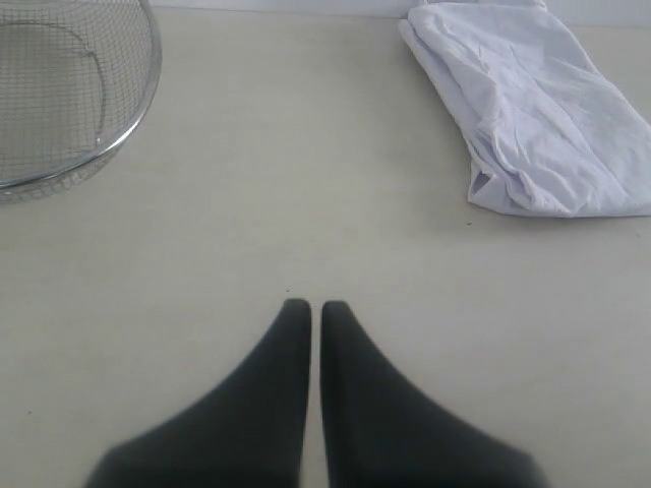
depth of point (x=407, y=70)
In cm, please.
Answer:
The estimated depth of point (x=407, y=70) from the camera is 56.2 centimetres.
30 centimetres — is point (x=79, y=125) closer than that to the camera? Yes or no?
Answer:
no
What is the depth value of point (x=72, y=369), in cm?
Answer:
Along the camera's viewing axis, point (x=72, y=369) is 29.6 centimetres out.
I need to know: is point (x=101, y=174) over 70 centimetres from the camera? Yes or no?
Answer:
no
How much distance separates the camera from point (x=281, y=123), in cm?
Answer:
From the lens, point (x=281, y=123) is about 46.7 centimetres away.
